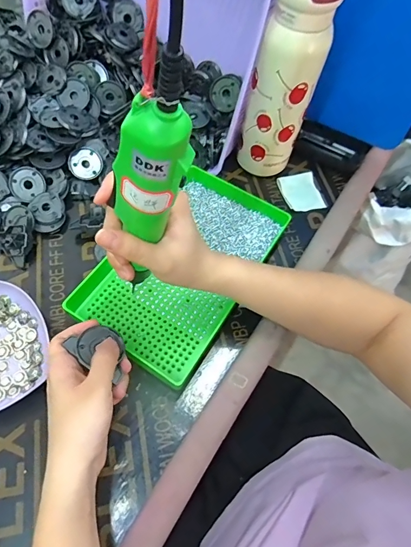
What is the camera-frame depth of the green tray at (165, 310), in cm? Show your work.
Opposite edges: (247, 192), (134, 361)
Actual size across the line of sight ~ 24.1 cm
Size in the image = sqrt((247 - 134)**2 + (361 - 192)**2) = 203 px
Focal length ~ 380 px
Depth = focal length * actual size / size in the image = 380 * 24.1 / 203 = 45.1 cm
